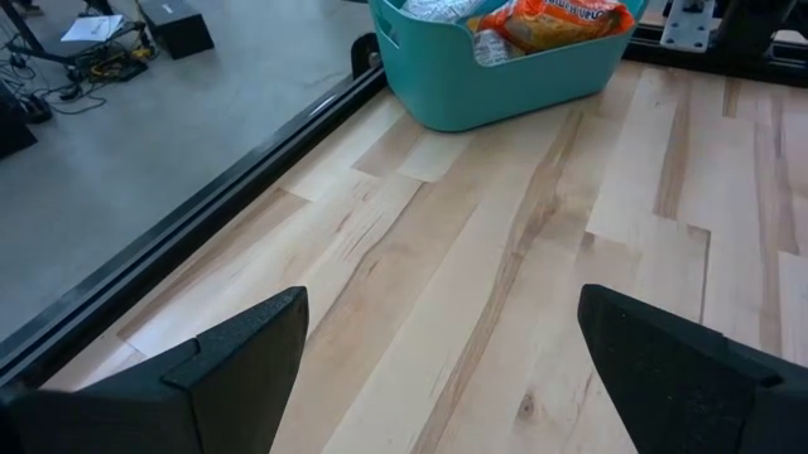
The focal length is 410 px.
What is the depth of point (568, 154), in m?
0.395
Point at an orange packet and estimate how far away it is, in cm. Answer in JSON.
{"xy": [543, 24], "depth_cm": 37.9}
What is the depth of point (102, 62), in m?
2.499
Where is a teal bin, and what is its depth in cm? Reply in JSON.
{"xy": [458, 95], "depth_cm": 38.3}
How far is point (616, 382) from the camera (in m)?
0.091
